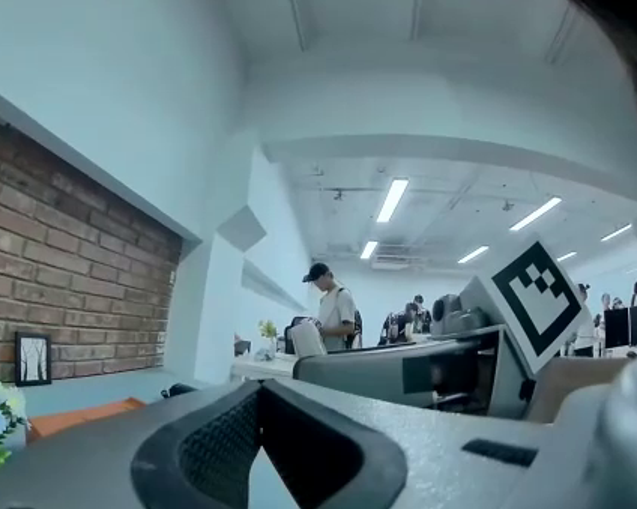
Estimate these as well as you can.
Operator: Using depth, how far is the orange container at <81, 415> from point <352, 245>?
(A) 8.71 meters
(B) 5.43 meters
(C) 3.38 meters
Robot: (B) 5.43 meters
Operator: Distance of point <209, 128> from the lens?
(A) 2.19 meters
(B) 1.09 meters
Robot: (B) 1.09 meters
Operator: How far does the camera sit from point <317, 170>?
(A) 1.41 meters
(B) 3.09 meters
Robot: (B) 3.09 meters
Operator: How far away does the orange container at <81, 415> sit from the point where this was shot?
(A) 0.34 meters
(B) 0.20 meters
Robot: (B) 0.20 meters
Operator: Point <352, 245> — depth?
(A) 5.47 meters
(B) 10.34 meters
Robot: (A) 5.47 meters
Operator: What's the distance from my viewpoint to point <266, 225>?
(A) 2.58 meters
(B) 1.43 meters
Robot: (B) 1.43 meters
Operator: What's the depth to point <362, 177>?
(A) 0.72 meters
(B) 7.03 meters
(C) 1.55 meters
(D) 3.30 meters
Robot: (D) 3.30 meters
